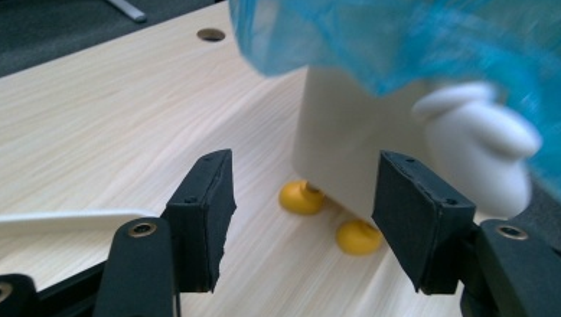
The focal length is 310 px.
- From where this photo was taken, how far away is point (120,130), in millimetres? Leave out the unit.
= 372
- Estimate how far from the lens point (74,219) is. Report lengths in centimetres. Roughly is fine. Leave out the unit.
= 27
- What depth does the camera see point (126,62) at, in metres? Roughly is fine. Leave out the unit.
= 0.46
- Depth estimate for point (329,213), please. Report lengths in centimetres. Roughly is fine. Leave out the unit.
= 34
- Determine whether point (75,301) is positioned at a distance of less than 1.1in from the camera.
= No.
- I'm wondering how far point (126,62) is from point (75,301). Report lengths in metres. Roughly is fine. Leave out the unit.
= 0.47
